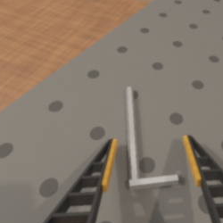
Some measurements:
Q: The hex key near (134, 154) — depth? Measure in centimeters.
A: Approx. 14.2 cm
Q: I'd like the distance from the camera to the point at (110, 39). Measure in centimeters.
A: Approx. 22.0 cm
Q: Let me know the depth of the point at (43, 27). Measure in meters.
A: Approx. 0.242 m
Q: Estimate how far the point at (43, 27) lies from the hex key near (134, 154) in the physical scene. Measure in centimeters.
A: Approx. 18.0 cm
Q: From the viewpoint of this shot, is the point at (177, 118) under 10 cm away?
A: No
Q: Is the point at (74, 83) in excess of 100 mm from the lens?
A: Yes
